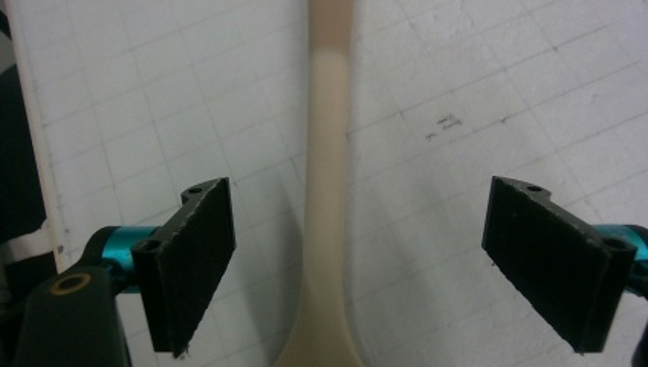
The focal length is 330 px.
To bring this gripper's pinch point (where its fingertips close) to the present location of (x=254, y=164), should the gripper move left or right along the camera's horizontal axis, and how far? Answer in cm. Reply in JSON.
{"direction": "left", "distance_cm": 3.6}

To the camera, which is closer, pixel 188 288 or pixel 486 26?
pixel 188 288

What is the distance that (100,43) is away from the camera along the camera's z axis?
15.2 centimetres

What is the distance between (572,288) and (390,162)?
0.073 m

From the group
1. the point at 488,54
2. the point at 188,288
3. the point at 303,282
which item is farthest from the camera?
the point at 488,54

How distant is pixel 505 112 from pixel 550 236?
0.247 ft

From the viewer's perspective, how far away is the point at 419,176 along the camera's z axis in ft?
0.415

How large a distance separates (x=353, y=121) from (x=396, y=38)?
1.67 inches

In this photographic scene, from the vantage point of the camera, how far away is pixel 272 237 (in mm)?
125

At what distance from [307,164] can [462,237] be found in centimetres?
6.3

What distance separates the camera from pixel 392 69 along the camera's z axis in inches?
5.45

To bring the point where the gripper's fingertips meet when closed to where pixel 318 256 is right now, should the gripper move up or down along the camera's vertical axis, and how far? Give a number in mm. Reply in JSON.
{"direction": "down", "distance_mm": 19}

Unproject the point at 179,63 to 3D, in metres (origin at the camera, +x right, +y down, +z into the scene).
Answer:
(-0.064, -0.053, 0.146)

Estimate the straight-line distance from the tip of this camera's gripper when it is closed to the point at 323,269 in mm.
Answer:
25

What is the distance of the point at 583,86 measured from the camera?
131 mm

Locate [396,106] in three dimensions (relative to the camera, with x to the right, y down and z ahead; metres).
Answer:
(0.029, -0.031, 0.134)

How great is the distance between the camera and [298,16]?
0.485 ft

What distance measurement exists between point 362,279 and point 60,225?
12.2 centimetres

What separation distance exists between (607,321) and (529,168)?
7.5 cm

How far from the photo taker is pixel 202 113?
140 millimetres

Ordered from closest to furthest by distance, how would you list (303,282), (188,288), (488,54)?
(188,288)
(303,282)
(488,54)

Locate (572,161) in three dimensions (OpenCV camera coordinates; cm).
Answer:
(9.4, -0.8, 12.4)

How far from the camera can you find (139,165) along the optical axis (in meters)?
0.136

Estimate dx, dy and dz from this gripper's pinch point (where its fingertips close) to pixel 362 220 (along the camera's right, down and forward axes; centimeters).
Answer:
(0.6, 0.8, 1.2)

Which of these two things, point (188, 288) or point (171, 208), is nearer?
point (188, 288)

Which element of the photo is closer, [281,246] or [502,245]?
[502,245]

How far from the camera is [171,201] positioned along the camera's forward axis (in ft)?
0.430
